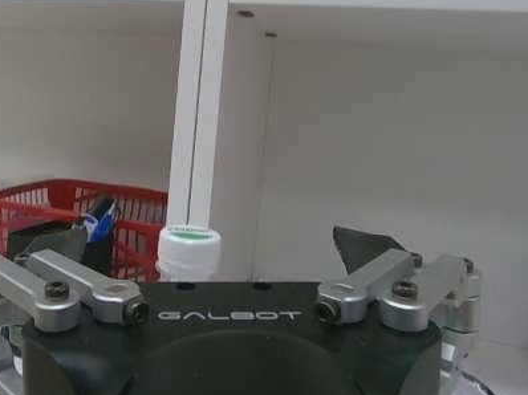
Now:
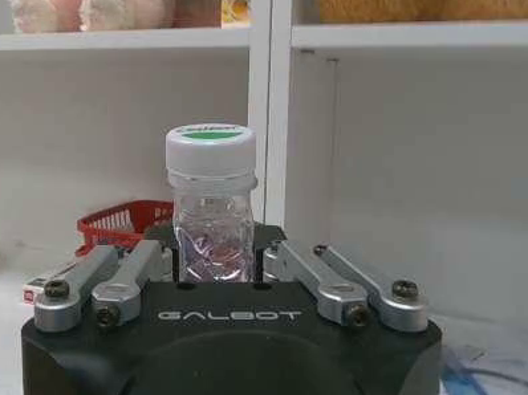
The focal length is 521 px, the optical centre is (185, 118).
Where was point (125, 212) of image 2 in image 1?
[42, 190]
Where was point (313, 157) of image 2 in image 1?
[246, 131]
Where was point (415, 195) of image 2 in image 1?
[346, 180]
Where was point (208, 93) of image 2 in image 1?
[140, 67]
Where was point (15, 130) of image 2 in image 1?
out of view
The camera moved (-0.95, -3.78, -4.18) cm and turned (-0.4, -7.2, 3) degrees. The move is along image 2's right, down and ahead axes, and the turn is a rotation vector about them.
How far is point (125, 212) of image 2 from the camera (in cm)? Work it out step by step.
In image 1: (42, 190)
Lens distortion: small
With the camera's turn undone = (42, 190) rotated by (0.4, 7.2, -3) degrees = (114, 190)
Parallax in y = 190 - 212 = -22 px
Pixels from centre = 190 - 118 = 72 px
Depth = (focal length * move down - pixels from centre * move ahead) / parallax = (521 * (-3.78) - 72 * (-4.18)) / (-22) = (-1969.38 - (-300.96)) / (-22) = -1668.42 / (-22) = 75.8 cm
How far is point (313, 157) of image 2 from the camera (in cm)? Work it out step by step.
In image 1: (246, 131)
Lens distortion: small
With the camera's turn undone = (246, 131) rotated by (0.4, 7.2, -3) degrees = (314, 123)
Parallax in y = 123 - 157 = -34 px
Pixels from centre = 123 - 118 = 5 px
Depth = (focal length * move down - pixels from centre * move ahead) / parallax = (521 * (-3.78) - 5 * (-4.18)) / (-34) = (-1969.38 - (-20.9)) / (-34) = -1948.48 / (-34) = 57.3 cm
